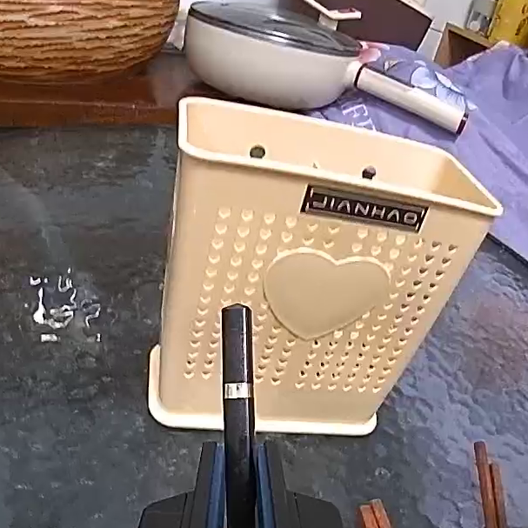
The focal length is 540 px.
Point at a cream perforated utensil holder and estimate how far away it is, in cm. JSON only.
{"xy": [314, 273], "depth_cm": 22.4}
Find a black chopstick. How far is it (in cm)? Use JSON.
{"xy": [237, 368], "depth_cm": 11.3}
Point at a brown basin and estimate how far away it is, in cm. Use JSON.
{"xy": [61, 24], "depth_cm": 59.4}
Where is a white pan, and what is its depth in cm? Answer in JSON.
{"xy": [270, 56], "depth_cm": 68.3}
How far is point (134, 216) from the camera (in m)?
0.447
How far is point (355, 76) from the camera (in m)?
0.744
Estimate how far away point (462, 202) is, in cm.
20.5
